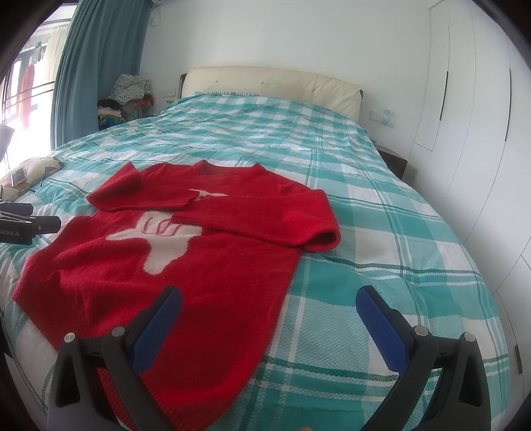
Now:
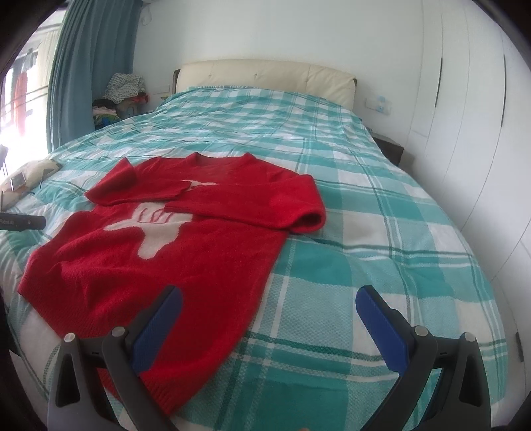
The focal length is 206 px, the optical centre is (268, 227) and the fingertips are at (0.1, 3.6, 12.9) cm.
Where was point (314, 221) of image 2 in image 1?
[329, 240]
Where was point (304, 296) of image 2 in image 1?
[321, 319]
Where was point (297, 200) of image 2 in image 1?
[311, 215]
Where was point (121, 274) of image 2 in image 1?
[126, 290]
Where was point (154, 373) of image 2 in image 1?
[170, 398]
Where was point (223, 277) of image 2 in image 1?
[238, 298]
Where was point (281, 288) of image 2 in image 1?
[297, 310]
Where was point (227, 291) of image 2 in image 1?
[242, 313]
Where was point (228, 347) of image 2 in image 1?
[247, 374]
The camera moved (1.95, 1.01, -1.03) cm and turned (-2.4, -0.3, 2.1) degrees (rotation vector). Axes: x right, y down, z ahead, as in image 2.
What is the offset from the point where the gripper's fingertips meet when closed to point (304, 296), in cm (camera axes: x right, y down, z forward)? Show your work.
In image 1: (321, 319)
Lens distortion: too large to triangulate
Depth ≈ 19.5 cm
Right of the camera ≈ 3.6 cm
Down from the camera ≈ 6.9 cm
From the fingertips = (right, down, depth) - fingertips = (3.6, 6.9, 19.5) - (0.1, 3.6, 12.9) = (3.5, 3.3, 6.6) cm
Would the fingertips close on that exact spot? no
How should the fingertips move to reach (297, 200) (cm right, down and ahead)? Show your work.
In image 1: (311, 215)
Lens distortion: small
Corrected for the turn = (311, 215) rotated by (2.4, 0.3, -2.1) degrees = (312, 205)
Shift in x = 312 - 297 = 15 px
Pixels from centre = 312 - 268 = 44 px
Depth = (focal length * move right - pixels from centre * move ahead) / shift = (206 * 1.95 - 44 * (-1.03)) / 15 = (401.7 - (-45.32)) / 15 = 447.02 / 15 = 29.8 cm
Right of the camera ≈ 4.3 cm
Down from the camera ≈ -4.1 cm
From the fingertips = (right, down, depth) - fingertips = (4.3, -4.1, 29.8) - (0.1, 3.6, 12.9) = (4.2, -7.7, 16.9) cm
Would the fingertips close on that exact spot? no
